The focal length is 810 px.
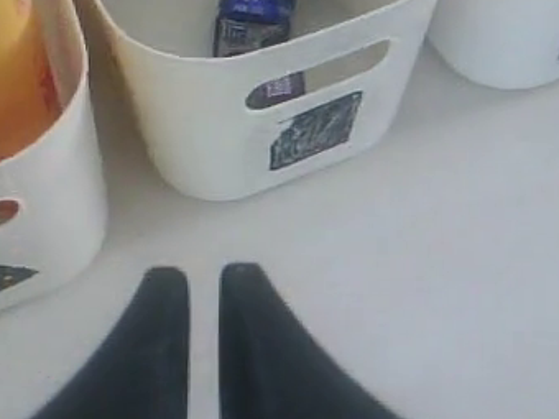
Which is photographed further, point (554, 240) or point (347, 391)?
point (554, 240)

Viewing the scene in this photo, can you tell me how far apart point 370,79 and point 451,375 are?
0.154 m

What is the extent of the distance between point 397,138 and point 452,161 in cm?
3.5

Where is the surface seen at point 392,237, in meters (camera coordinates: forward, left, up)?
(0.468, -0.063, -0.015)

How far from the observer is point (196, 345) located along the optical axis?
0.114m

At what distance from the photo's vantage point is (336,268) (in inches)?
18.00

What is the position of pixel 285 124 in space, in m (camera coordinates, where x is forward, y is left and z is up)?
(0.409, -0.003, 0.043)

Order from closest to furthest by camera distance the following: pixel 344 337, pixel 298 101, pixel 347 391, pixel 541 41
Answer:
pixel 347 391 < pixel 298 101 < pixel 344 337 < pixel 541 41

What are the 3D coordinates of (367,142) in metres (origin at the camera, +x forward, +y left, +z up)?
(0.479, -0.051, 0.040)

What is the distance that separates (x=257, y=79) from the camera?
360mm

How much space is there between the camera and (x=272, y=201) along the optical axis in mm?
478

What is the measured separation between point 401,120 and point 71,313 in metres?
0.231

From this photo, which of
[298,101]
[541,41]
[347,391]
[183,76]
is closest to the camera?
[347,391]

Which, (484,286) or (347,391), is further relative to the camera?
(484,286)

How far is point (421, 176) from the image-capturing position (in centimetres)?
48.9

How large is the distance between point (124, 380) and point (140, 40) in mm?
477

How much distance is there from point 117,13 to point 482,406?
1.107ft

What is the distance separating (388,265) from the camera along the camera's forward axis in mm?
459

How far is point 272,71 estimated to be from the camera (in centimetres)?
36.0

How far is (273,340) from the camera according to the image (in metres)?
0.094

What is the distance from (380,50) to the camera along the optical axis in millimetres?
410

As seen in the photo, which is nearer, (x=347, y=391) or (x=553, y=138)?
(x=347, y=391)

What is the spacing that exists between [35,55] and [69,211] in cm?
7.8
